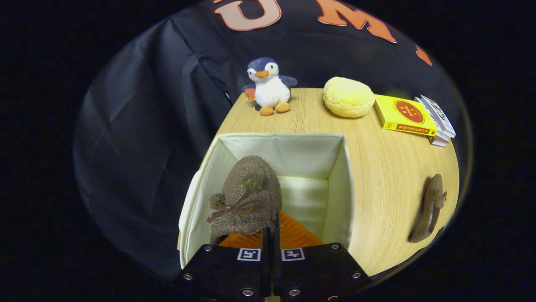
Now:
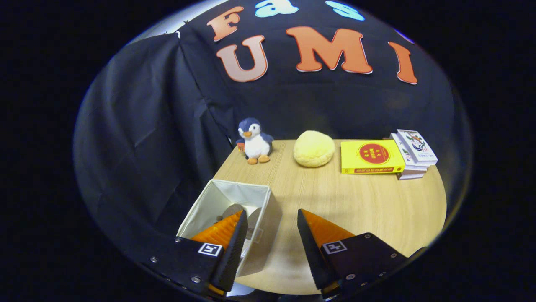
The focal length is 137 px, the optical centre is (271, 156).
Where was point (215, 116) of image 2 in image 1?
[209, 70]
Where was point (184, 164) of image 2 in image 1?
[174, 130]
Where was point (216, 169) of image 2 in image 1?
[214, 130]
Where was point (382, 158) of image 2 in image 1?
[419, 118]
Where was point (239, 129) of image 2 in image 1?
[250, 70]
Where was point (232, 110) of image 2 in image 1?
[229, 64]
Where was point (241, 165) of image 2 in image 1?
[251, 118]
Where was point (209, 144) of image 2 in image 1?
[202, 103]
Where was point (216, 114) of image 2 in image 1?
[210, 68]
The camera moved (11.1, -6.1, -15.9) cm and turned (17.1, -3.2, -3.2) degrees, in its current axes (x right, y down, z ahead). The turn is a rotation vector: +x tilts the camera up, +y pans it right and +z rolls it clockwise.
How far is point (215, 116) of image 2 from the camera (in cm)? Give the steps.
In image 1: (209, 70)
Lens distortion: too large to triangulate
Estimated depth ~ 93.7 cm
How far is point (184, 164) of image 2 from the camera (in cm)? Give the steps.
In image 1: (174, 130)
Lens distortion: too large to triangulate
Estimated depth ~ 80.7 cm
